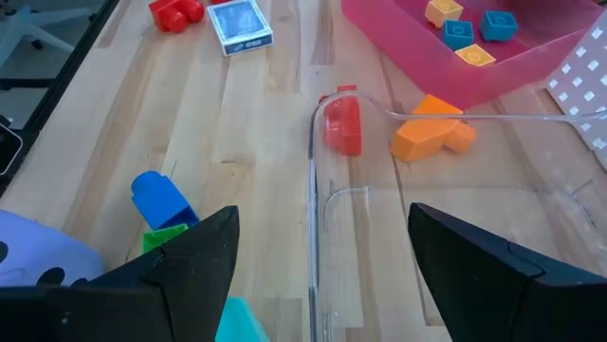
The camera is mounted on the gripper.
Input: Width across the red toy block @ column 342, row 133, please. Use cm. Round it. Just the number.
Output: 3
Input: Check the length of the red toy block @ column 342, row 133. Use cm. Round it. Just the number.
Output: 6
